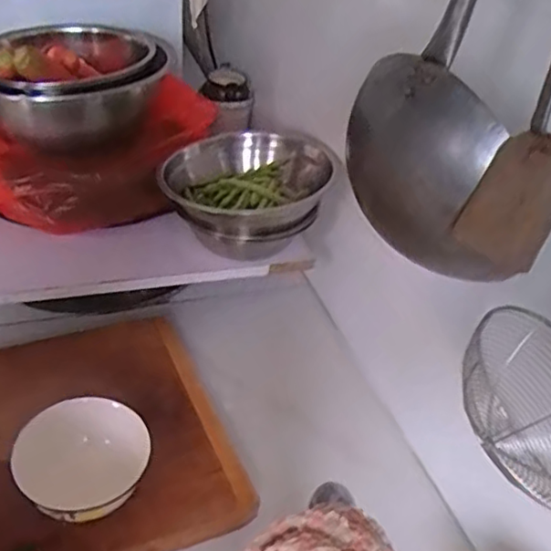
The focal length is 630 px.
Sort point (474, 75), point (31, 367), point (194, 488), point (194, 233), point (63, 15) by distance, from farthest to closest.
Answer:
point (63, 15) → point (194, 233) → point (31, 367) → point (194, 488) → point (474, 75)

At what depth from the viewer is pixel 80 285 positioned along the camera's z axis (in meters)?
0.77

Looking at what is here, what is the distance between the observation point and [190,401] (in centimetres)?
73.4

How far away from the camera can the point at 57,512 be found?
1.778 ft

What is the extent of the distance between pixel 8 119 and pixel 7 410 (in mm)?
356

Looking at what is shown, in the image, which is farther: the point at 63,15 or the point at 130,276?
the point at 63,15

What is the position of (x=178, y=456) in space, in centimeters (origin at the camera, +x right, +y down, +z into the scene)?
(-10.5, 19.5, 67.3)

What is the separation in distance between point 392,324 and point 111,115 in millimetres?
458

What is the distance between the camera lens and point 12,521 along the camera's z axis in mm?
584

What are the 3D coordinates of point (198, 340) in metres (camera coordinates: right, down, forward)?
(-0.115, 0.097, 0.933)

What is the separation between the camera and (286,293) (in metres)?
0.94

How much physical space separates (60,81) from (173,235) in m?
0.24

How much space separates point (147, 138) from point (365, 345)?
0.42 meters

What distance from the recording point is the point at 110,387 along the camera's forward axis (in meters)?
0.73

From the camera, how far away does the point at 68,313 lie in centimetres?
86.2

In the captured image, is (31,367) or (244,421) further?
(244,421)

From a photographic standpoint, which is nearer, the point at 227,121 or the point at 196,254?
the point at 196,254

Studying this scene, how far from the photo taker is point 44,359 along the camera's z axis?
757 millimetres

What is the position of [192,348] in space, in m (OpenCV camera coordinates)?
(-0.123, 0.108, 0.929)

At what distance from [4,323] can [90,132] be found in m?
0.29

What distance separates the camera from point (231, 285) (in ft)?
3.08

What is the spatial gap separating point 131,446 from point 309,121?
0.72m

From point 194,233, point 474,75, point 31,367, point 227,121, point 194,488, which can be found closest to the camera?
point 474,75
